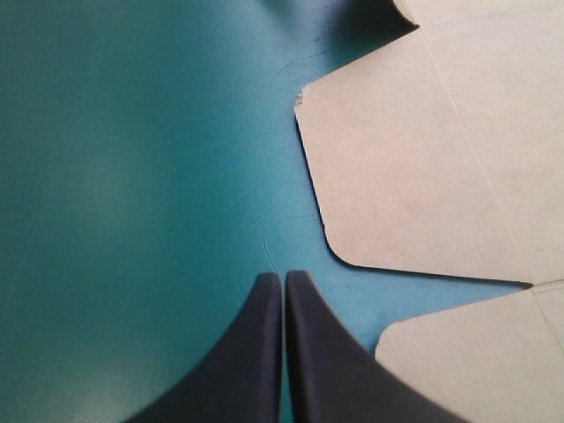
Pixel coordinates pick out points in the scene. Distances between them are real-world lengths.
- Compute the norm of the vector from pixel (526, 242) to pixel (241, 332).
- ~19.9 cm
- What's the z-distance of pixel (475, 353) from the camera?
- ~20.9 cm
- depth from camera for pixel (273, 203)
- ~24.7 cm
- depth from camera for pixel (284, 88)
- ~27.9 cm
